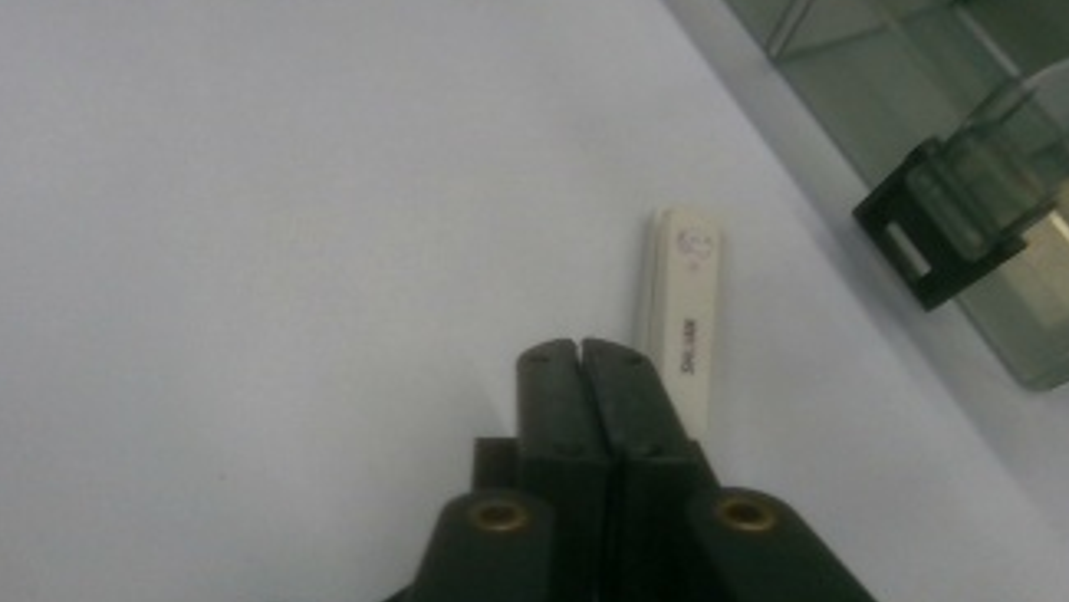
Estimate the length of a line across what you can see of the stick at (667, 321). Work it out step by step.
True size ≈ 1.5 cm
Opposite edges: (640, 319), (715, 325)
Size in the image = √((715 - 640)² + (325 - 319)²) = 75 px
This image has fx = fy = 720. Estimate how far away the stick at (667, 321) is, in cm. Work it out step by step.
Depth = focal length × true size / size in the image = 720 × 1.5 / 75 = 14.4 cm
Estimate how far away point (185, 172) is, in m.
0.142
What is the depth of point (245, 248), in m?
0.137
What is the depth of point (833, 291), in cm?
15.0
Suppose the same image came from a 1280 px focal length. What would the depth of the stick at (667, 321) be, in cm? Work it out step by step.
Depth = focal length × true size / size in the image = 1280 × 1.5 / 75 = 25.6 cm
